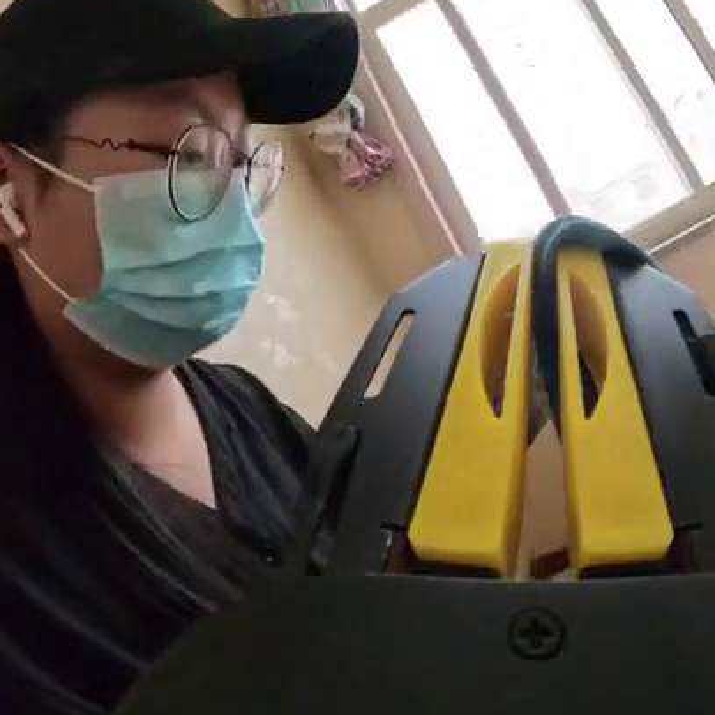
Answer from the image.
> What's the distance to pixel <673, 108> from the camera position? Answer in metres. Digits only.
1.339
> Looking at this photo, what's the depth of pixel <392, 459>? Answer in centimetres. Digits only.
7.7
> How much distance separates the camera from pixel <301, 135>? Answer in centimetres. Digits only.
166.2
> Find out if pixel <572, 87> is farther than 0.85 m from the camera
yes
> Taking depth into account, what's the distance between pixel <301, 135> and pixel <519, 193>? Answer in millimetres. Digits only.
816
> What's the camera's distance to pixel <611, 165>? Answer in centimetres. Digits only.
147.5
